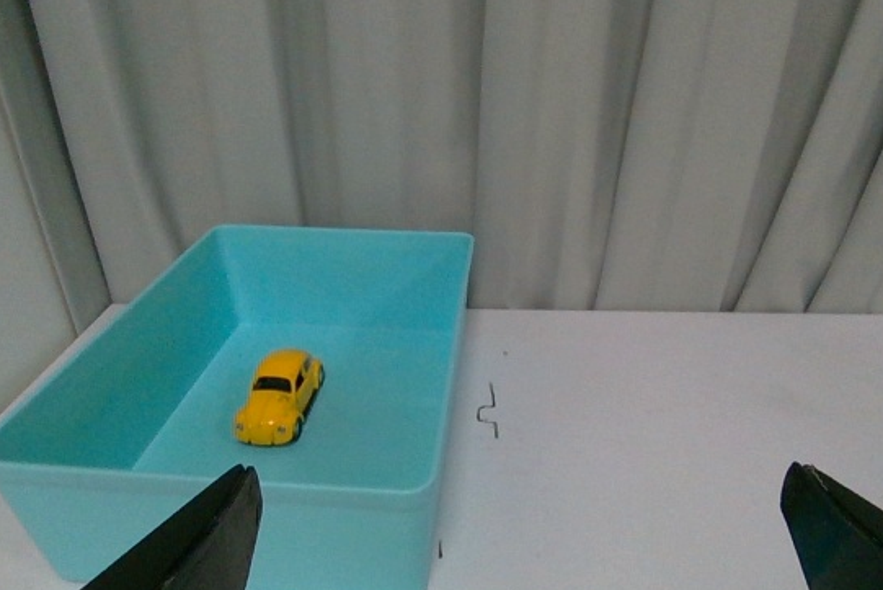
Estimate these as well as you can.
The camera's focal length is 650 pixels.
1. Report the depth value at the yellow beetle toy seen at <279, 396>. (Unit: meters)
0.471
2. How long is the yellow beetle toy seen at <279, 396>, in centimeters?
7.8
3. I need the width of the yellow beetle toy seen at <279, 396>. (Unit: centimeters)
4.0
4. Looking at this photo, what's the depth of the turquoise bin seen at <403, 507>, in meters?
0.314
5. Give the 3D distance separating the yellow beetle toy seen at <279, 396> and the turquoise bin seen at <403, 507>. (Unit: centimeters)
19.0
